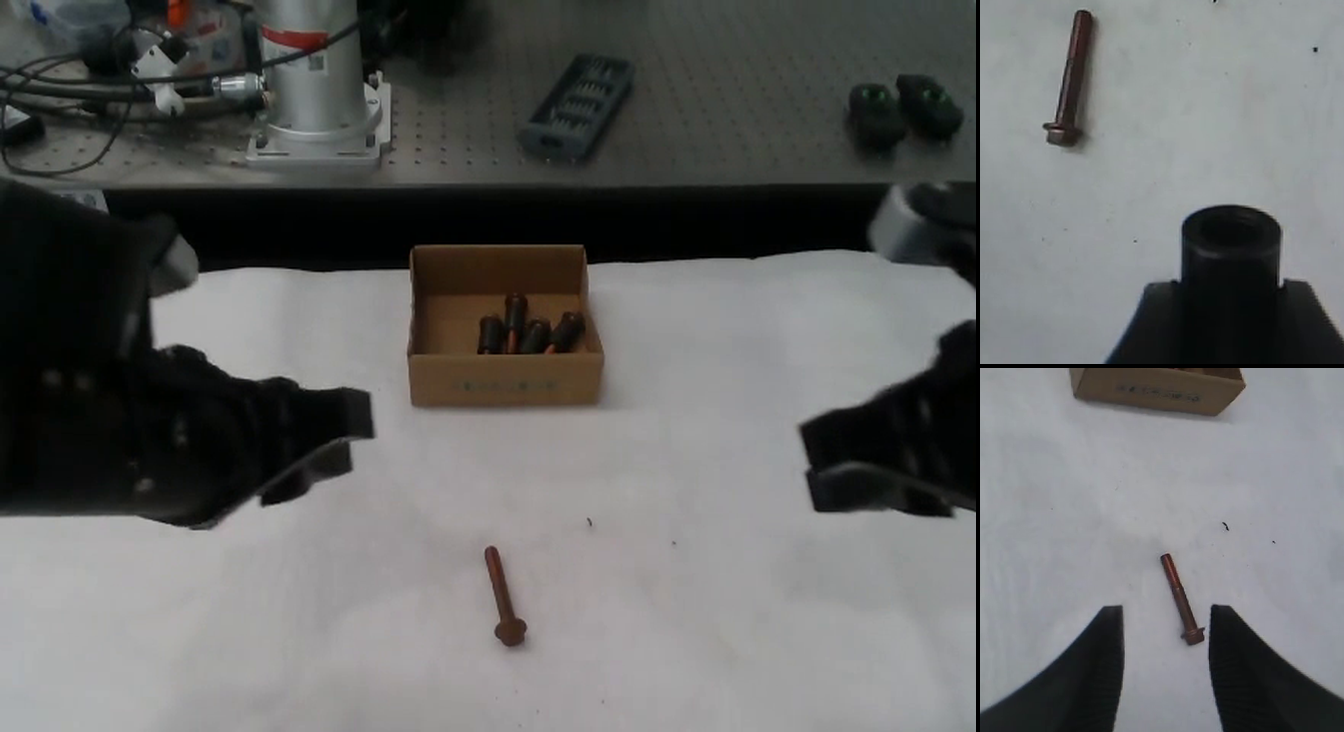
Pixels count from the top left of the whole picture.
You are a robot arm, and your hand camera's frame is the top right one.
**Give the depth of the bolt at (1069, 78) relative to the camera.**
33.4 centimetres

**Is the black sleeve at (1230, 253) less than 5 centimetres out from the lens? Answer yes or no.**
no

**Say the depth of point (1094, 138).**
33.6 centimetres

